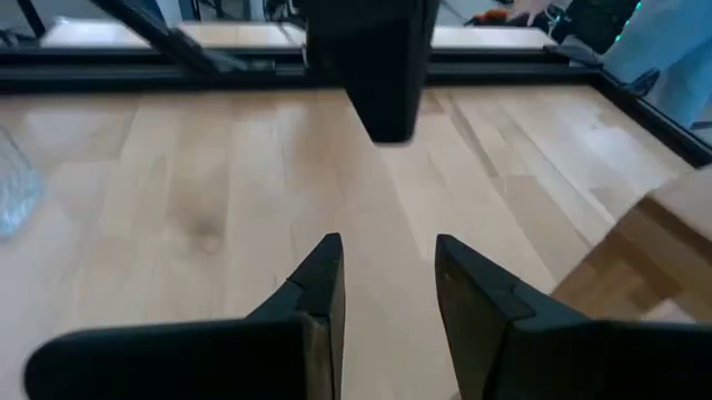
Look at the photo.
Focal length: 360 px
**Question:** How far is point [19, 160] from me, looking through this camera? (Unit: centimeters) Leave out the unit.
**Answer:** 26.4

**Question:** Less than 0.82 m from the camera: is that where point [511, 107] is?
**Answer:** yes

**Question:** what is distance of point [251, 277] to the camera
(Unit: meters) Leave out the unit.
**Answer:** 0.248

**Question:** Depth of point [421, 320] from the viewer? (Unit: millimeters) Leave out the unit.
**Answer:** 237

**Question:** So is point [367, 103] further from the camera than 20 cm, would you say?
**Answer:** no

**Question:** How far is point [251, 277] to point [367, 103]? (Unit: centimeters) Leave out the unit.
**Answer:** 17.4

